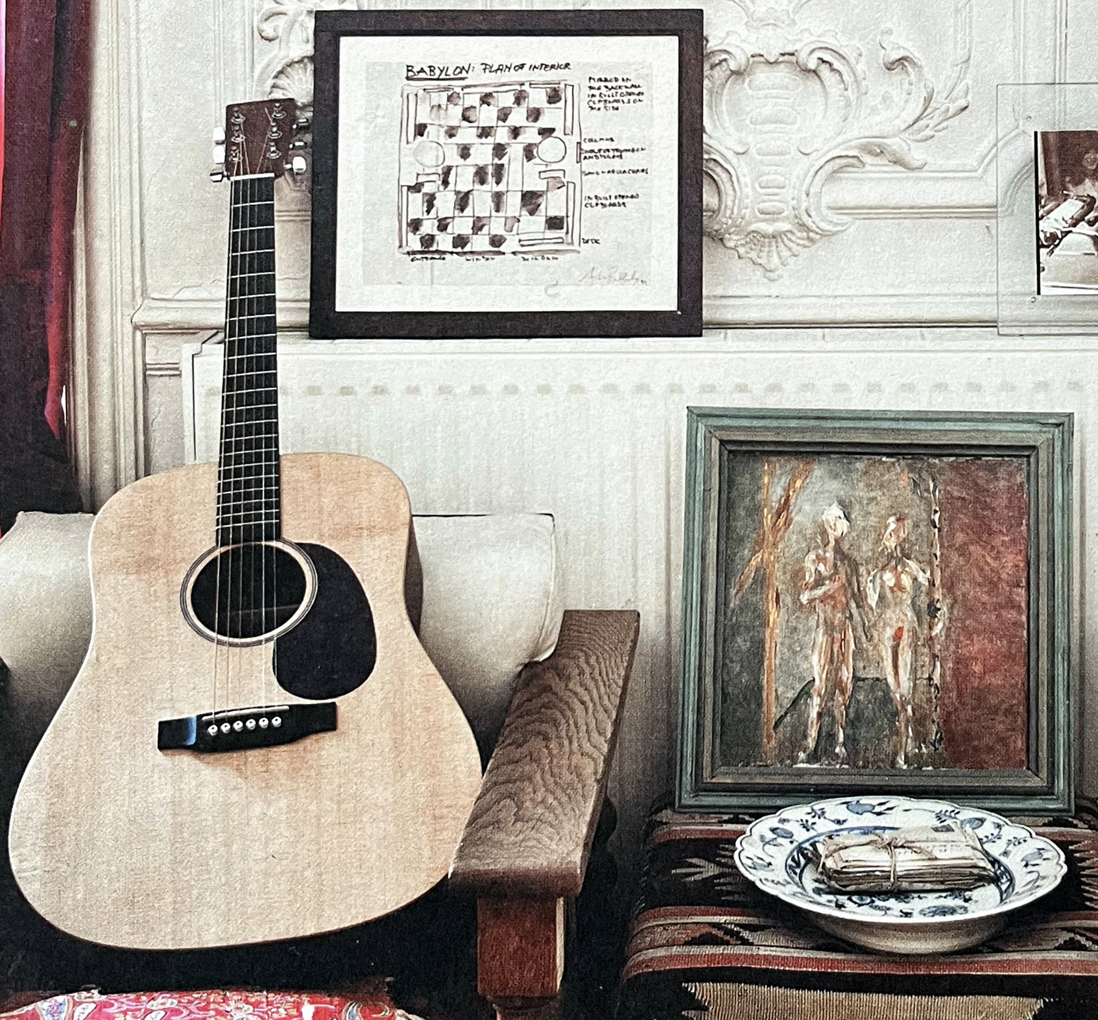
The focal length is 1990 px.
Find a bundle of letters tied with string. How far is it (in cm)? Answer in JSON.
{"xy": [903, 861], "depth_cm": 169.9}
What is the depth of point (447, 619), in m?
1.904
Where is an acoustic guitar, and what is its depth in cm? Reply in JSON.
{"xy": [247, 673], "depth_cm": 177.2}
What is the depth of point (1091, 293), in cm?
210.5
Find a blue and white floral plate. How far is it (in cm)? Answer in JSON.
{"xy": [897, 913], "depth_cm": 164.0}
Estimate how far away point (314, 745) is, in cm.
174.2
